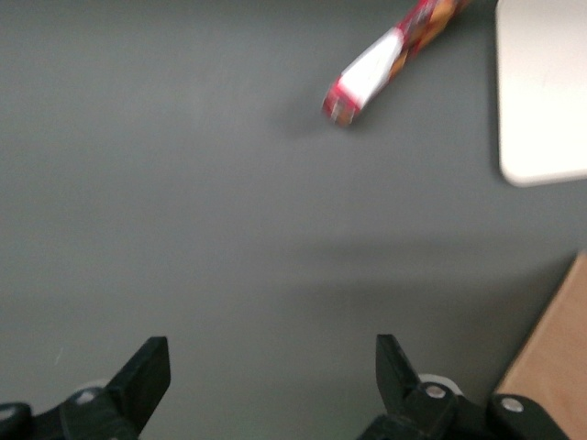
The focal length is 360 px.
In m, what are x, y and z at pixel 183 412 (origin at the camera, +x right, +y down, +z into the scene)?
(-0.185, 0.309, 0.583)

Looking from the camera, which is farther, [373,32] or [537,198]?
[537,198]

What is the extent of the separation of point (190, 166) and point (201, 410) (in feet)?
1.30

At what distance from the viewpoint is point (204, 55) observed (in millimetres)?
481

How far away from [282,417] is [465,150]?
505 millimetres

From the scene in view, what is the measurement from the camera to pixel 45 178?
51.1 cm

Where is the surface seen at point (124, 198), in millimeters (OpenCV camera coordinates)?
(-251, -39, 517)

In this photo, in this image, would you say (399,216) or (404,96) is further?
(399,216)

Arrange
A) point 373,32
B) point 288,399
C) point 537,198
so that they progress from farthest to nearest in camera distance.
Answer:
1. point 288,399
2. point 537,198
3. point 373,32

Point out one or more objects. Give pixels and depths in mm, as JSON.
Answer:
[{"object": "box", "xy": [385, 60], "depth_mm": 393}]

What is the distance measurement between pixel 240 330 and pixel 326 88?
0.38 metres

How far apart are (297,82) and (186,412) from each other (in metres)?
0.54

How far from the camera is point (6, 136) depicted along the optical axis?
500 mm

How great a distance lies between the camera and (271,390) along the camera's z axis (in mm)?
576

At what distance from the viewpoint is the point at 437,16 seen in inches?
15.34

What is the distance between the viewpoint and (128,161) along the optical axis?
508 millimetres

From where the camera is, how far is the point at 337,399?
1.901 feet

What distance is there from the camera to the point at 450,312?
1.810 feet
